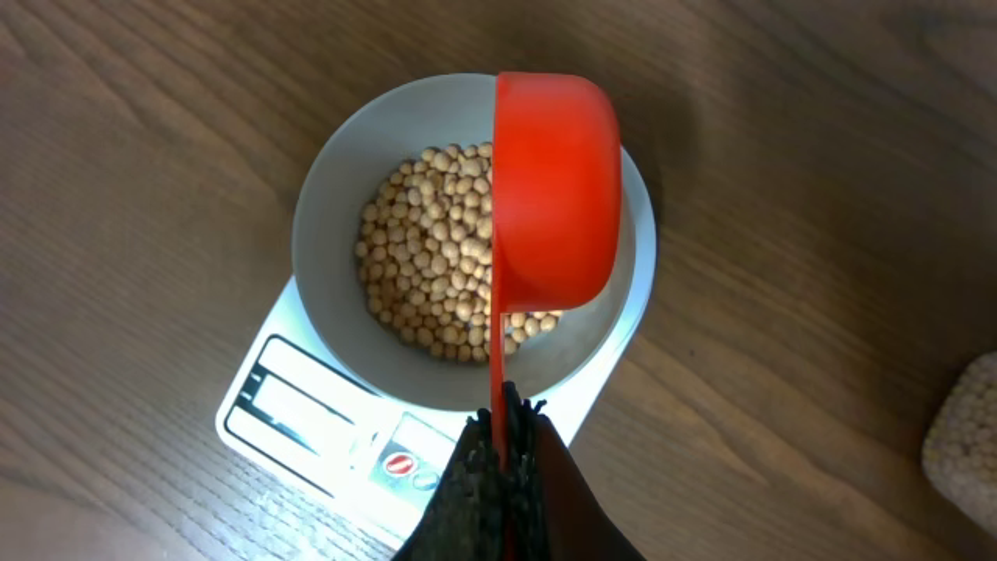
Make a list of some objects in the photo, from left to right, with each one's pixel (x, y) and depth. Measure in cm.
white kitchen scale: [292, 409]; 23.9 cm
white bowl: [396, 127]; 19.4 cm
beige woven object: [960, 448]; 22.6 cm

